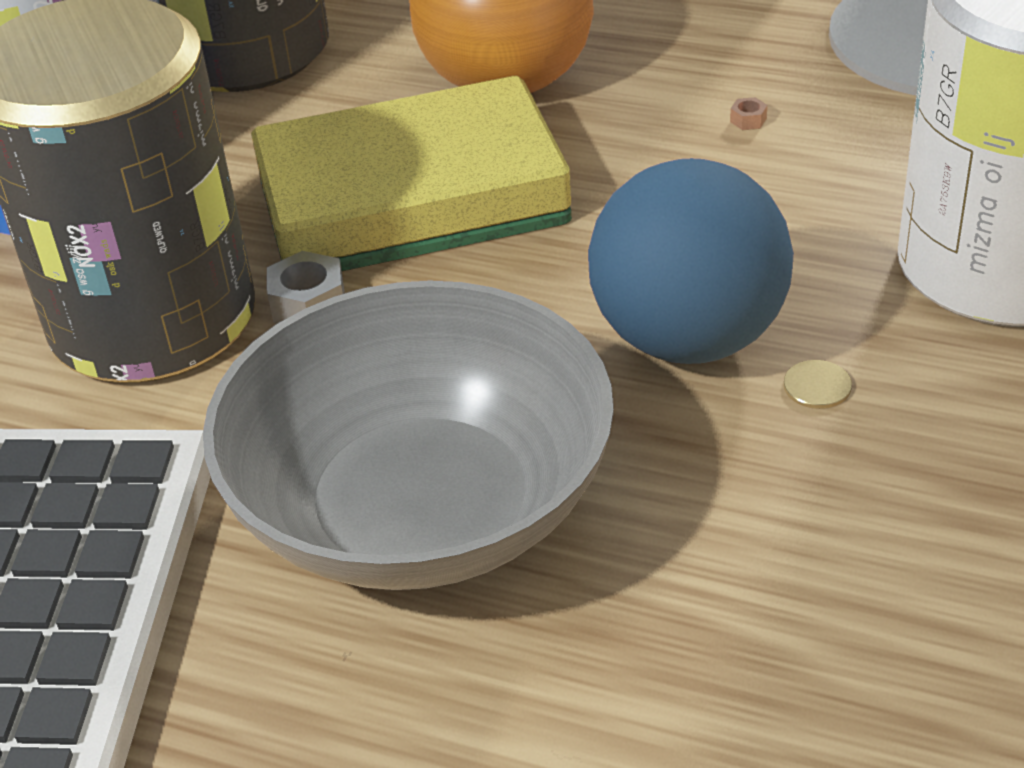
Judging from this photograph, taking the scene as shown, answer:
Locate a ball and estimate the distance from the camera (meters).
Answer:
(690,261), 0.488 meters

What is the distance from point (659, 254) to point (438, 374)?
0.272ft

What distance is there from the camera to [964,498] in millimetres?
481

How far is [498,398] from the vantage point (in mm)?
512

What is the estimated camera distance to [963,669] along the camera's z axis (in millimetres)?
435

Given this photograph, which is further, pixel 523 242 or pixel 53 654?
pixel 523 242

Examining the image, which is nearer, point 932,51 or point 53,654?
point 53,654

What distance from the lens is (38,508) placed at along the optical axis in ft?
1.573

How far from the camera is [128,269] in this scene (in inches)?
20.02

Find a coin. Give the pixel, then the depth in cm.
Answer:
(817, 384), 52.0 cm

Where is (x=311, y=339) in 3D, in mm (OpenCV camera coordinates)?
(-64, -14, 509)

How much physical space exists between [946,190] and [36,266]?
0.294 m

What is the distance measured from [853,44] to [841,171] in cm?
8.7

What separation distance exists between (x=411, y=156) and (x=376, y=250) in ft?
0.127

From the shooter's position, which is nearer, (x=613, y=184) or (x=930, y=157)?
(x=930, y=157)

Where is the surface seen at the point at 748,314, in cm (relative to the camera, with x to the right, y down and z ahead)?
(7.4, -2.2, 49.9)

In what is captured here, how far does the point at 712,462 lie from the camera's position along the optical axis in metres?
0.499

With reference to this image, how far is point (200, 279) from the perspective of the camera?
52.6 cm

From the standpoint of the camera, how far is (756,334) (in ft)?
1.674
